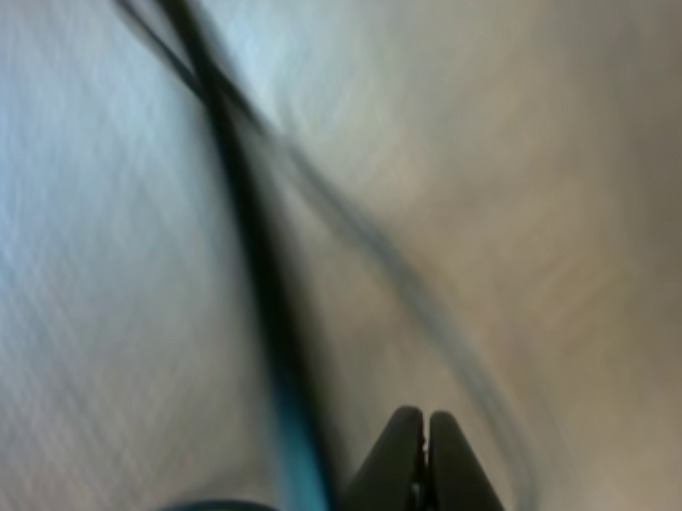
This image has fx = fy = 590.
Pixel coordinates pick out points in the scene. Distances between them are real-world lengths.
straight-line distance point (427, 270) to point (69, 341) = 11 centimetres
lens-to-point (69, 341) distance = 19 centimetres
sensor-to-point (427, 270) distance = 19 centimetres
point (229, 4) camera range = 18 centimetres
point (68, 347) range from camera = 19 centimetres
